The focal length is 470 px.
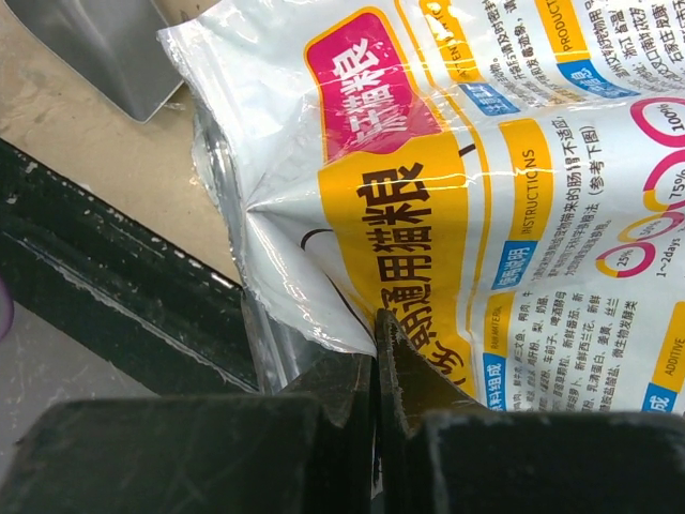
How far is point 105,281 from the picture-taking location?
1.225 feet

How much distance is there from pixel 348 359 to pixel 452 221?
40 millimetres

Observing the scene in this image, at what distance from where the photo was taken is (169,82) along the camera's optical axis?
1.079 ft

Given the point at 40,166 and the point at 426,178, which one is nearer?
the point at 426,178

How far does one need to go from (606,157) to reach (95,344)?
390 millimetres

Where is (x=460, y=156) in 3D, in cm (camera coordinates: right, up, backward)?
(2.8, 2.3, -10.7)

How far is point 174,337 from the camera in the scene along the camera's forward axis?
0.365 metres

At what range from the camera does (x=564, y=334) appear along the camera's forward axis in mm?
140

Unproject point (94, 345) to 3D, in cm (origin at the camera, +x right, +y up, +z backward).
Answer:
(-19.6, -7.0, -38.3)

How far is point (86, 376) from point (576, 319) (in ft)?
1.266

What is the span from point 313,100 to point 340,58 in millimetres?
17

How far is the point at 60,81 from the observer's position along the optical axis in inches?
13.98

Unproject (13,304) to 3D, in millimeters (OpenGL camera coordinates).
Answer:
(-266, -39, -396)

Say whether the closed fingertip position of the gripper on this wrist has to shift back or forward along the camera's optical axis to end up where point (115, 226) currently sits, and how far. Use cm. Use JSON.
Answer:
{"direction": "forward", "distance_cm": 21.7}

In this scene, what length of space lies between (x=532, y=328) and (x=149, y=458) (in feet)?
0.431

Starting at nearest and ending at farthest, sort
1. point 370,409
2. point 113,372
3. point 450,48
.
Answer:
1. point 370,409
2. point 450,48
3. point 113,372

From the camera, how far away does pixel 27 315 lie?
0.395 m

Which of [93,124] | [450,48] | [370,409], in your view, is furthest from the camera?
[93,124]

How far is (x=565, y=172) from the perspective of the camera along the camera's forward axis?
0.344 ft

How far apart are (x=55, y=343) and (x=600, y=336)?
1.333ft

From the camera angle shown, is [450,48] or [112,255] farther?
[112,255]

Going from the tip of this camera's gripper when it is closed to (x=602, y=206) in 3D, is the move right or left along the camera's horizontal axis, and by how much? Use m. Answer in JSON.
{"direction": "right", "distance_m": 0.053}

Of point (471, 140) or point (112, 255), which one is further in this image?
point (112, 255)

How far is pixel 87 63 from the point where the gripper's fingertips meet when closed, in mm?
316

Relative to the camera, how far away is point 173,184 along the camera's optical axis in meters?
0.348

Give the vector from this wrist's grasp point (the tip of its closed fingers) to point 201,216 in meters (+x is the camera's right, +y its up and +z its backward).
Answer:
(-0.112, 0.057, -0.200)

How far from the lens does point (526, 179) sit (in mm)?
105
